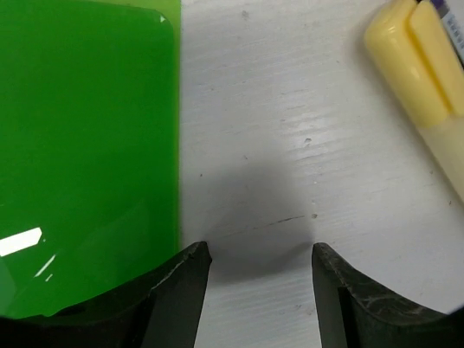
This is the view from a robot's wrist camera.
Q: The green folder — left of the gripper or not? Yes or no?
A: yes
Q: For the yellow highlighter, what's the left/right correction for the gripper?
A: 5.1 cm to the right
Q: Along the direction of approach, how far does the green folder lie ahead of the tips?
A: approx. 2.8 cm
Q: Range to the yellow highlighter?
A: approx. 11.3 cm
